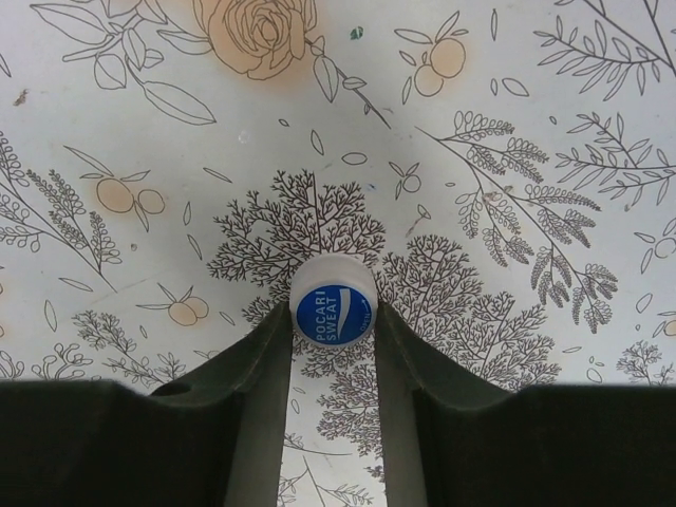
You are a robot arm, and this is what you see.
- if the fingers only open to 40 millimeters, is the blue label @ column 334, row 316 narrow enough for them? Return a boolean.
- true
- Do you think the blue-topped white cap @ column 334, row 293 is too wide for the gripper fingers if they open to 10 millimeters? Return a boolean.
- true
